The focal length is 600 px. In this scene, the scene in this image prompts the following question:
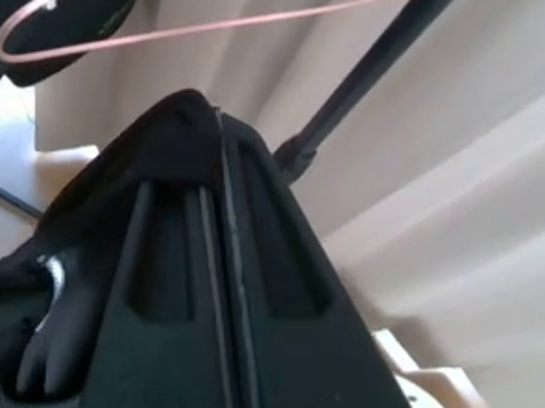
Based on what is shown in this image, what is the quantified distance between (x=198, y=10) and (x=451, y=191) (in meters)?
0.45

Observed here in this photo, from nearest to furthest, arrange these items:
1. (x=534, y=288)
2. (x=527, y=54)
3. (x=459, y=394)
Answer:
1. (x=527, y=54)
2. (x=534, y=288)
3. (x=459, y=394)

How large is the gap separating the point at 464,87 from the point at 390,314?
628mm

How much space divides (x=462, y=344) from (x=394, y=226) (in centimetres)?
36.5

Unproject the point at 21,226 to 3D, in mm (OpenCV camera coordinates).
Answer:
(-553, 53, 1258)

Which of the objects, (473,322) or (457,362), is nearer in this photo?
(473,322)

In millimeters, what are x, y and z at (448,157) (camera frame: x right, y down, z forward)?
(224, -62, 830)

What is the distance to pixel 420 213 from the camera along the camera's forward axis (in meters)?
1.01

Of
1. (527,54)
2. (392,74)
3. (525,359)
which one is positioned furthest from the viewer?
(525,359)

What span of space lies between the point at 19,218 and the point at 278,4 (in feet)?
2.65

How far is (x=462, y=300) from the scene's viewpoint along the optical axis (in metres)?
1.11

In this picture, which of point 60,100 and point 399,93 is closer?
point 399,93

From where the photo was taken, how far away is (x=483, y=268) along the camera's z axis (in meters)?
0.99

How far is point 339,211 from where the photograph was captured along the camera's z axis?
106.4 centimetres

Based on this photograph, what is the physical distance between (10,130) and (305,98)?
796 millimetres

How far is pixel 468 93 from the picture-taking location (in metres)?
0.75

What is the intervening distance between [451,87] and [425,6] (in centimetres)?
42.6

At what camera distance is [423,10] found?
0.36 m

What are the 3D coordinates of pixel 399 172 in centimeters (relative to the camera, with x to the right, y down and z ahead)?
(17.9, -4.7, 90.7)

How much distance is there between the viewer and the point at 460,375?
1.47 metres

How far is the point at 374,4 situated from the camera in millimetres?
680

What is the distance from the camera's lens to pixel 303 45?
2.494 feet
